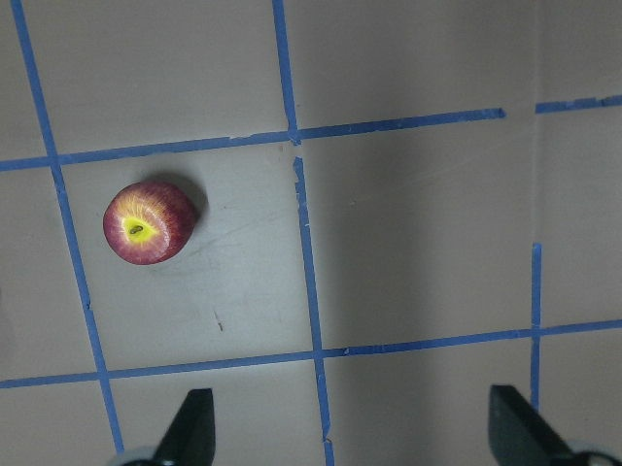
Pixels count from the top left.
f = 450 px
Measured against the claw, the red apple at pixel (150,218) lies left.
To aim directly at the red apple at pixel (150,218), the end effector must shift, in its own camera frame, up.
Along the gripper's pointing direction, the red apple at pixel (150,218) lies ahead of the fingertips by 252 mm.
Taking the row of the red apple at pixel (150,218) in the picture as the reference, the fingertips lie below it.
